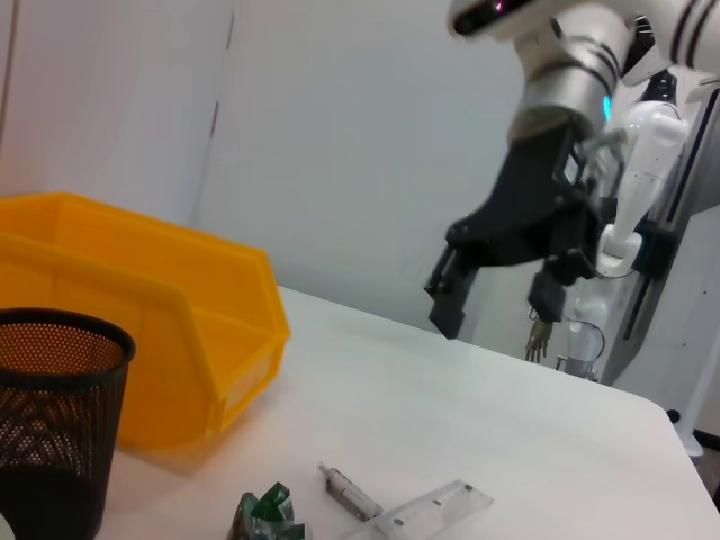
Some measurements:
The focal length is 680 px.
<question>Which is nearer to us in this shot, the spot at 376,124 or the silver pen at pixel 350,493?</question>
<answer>The silver pen at pixel 350,493 is nearer.</answer>
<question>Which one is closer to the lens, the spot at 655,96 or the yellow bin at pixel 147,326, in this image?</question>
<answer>It's the yellow bin at pixel 147,326.</answer>
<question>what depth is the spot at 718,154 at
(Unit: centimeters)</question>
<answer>It's roughly 184.0 cm from the lens.</answer>
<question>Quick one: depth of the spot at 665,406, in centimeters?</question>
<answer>Its depth is about 198.4 cm.</answer>
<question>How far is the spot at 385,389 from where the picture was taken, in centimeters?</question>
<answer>Depth: 63.9 cm.</answer>
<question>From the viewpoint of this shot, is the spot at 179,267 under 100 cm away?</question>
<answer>yes</answer>
